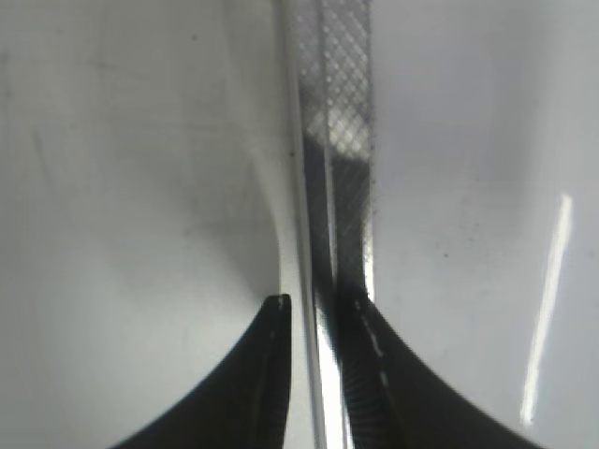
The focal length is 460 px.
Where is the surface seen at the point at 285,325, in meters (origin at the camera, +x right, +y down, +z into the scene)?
(-0.004, 0.025, 0.102)

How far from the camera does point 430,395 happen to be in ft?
0.244

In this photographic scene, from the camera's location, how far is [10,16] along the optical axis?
0.285 feet

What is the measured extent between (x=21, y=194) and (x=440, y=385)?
9.2 cm

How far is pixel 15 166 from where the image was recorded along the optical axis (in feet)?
0.317

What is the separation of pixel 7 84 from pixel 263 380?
0.247 feet

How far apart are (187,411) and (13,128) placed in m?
0.067

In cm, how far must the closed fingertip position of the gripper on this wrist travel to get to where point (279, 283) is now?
2.2

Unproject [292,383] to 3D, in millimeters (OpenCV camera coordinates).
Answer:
(-2, 44, 117)

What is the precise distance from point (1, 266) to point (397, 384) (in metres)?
0.089

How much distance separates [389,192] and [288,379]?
5.0 cm

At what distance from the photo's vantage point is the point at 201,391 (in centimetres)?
7.4

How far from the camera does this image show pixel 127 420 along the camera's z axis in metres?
0.120

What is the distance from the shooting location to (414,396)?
7.4 centimetres

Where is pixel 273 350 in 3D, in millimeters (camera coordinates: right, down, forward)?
(-6, 27, 90)

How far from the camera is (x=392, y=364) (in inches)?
3.29

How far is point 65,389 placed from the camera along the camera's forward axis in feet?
0.382

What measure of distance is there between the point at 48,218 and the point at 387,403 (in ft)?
0.262

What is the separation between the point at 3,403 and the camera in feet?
0.383

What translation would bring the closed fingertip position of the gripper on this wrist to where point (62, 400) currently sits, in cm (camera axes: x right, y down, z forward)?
(-6.3, 1.6, -0.3)

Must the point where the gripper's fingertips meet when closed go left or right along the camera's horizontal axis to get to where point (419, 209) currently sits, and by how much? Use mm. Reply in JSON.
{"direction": "right", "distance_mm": 25}
